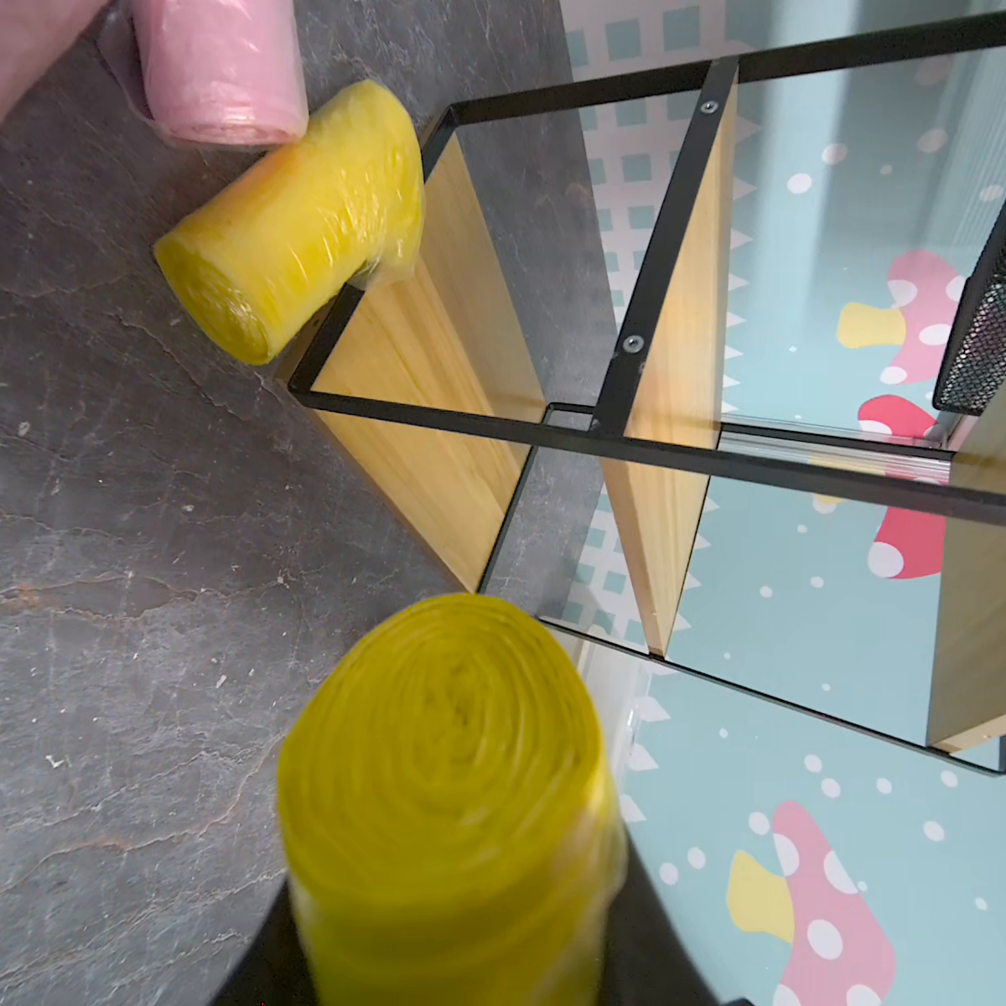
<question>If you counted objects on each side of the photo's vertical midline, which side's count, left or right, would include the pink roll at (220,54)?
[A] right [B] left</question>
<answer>B</answer>
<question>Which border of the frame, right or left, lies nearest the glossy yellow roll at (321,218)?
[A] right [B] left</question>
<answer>B</answer>
